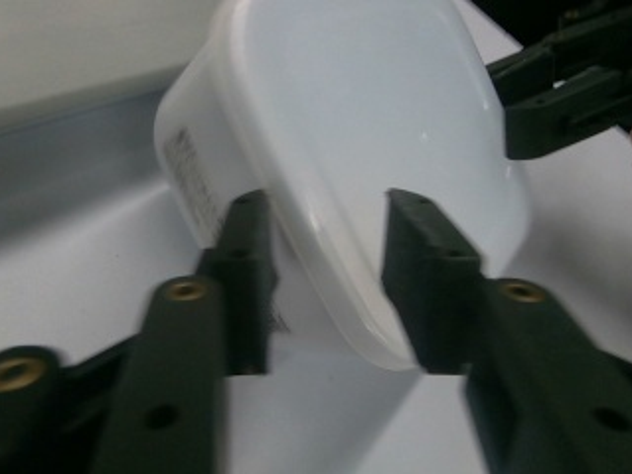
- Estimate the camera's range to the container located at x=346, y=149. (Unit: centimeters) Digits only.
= 13.8
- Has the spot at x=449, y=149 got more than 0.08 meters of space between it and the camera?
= yes
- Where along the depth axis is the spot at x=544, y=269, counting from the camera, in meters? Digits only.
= 0.264
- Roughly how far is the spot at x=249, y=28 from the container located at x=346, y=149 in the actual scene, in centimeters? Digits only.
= 4.6
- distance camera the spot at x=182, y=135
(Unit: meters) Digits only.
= 0.127
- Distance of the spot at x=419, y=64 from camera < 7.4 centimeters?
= no
